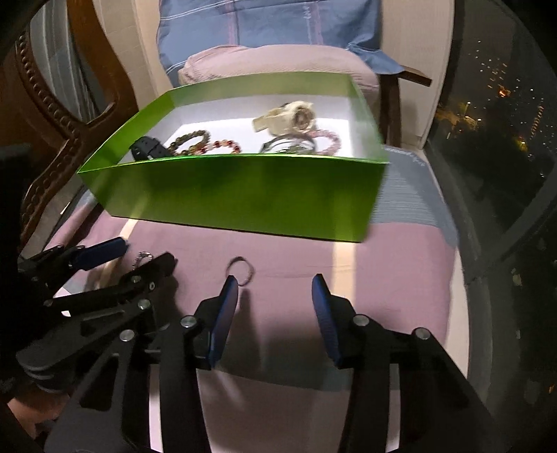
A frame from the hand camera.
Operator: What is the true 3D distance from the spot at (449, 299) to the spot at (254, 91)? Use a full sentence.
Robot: Measured point to point, the spot at (449, 299) and the spot at (254, 91) are 32.2cm apart.
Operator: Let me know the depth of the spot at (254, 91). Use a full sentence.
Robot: The distance from the camera to the spot at (254, 91) is 25.2cm.
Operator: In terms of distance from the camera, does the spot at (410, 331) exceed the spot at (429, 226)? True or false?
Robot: false
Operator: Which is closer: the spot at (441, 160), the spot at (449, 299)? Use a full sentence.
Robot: Comparing the spot at (441, 160) and the spot at (449, 299), the smaller distance from the camera belongs to the spot at (449, 299).
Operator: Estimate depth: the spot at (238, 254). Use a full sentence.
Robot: Seen from the camera, the spot at (238, 254) lies at a depth of 15.8cm.
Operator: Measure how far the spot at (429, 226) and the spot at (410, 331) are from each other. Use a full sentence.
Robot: A straight line from the spot at (429, 226) to the spot at (410, 331) would be 8.9cm long.
